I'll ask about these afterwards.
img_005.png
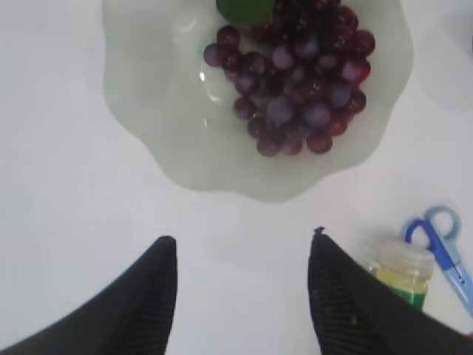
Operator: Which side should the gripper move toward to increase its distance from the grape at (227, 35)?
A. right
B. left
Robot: A
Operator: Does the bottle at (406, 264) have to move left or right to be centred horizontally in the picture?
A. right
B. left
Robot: B
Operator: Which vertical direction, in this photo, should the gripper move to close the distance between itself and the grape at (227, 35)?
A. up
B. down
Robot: A
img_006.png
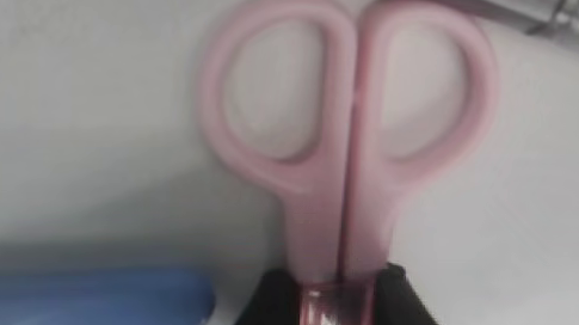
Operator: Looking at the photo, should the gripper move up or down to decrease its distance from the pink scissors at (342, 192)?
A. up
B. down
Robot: A
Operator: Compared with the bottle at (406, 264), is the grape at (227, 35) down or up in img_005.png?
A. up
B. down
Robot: A
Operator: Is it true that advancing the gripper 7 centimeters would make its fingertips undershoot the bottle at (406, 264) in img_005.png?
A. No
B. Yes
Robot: B
